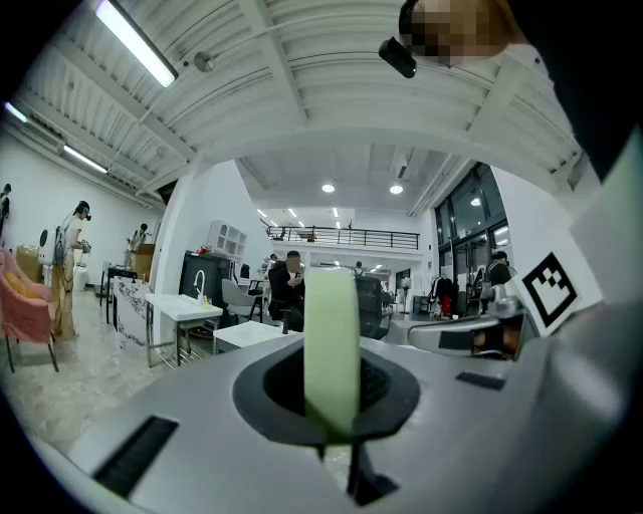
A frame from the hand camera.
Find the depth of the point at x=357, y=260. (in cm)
702.6

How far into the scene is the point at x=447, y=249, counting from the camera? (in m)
4.608

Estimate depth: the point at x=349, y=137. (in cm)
133.1

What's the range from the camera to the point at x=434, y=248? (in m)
5.191

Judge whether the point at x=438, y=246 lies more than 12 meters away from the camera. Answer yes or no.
No

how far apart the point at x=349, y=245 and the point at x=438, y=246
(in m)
3.772

